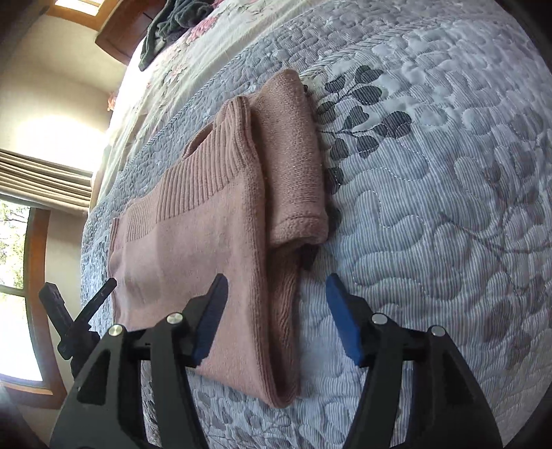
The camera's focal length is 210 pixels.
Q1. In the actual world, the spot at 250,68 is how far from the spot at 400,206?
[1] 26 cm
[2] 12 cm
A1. [1]

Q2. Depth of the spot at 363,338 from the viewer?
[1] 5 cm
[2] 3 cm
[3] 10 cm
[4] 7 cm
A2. [4]

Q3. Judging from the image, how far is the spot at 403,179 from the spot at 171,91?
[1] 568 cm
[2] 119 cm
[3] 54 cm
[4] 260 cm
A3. [3]

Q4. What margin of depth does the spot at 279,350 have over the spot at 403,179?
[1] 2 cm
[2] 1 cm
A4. [1]

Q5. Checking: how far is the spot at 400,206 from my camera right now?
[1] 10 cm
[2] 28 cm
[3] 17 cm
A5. [1]

